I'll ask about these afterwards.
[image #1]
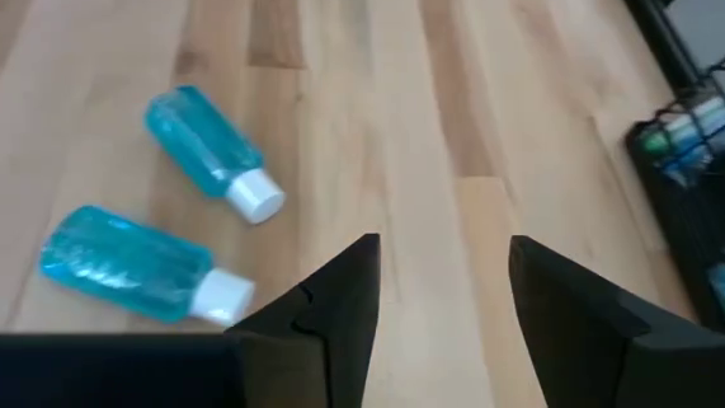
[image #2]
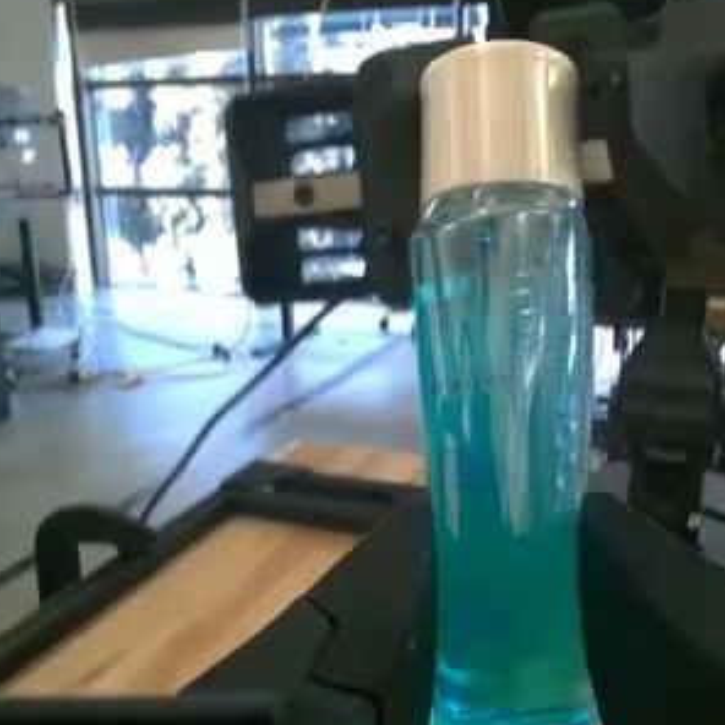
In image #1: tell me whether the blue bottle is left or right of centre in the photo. Left.
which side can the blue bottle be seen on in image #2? Right.
